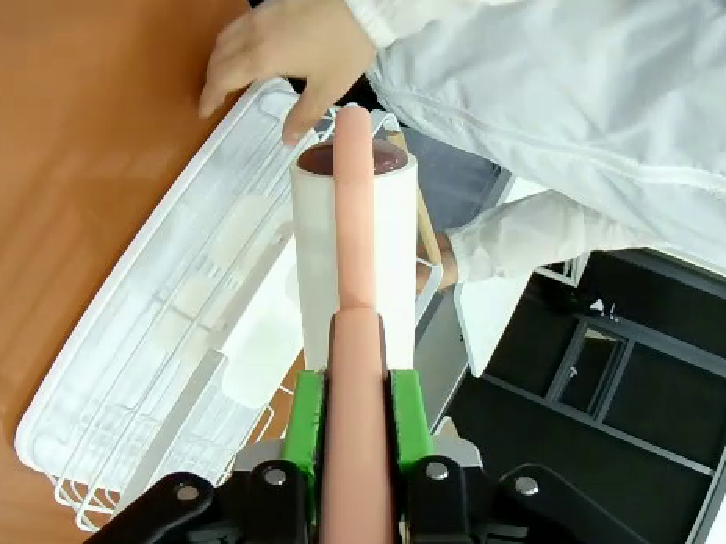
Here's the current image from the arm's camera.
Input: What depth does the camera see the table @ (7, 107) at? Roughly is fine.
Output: That's 0.31 m.
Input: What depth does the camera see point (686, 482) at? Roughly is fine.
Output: That's 4.12 m.
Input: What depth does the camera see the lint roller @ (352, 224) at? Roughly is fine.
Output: That's 0.15 m.
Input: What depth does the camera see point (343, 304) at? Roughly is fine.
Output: That's 0.16 m.
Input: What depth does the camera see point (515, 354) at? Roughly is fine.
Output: That's 5.08 m.
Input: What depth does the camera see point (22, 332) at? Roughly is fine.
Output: That's 0.38 m.
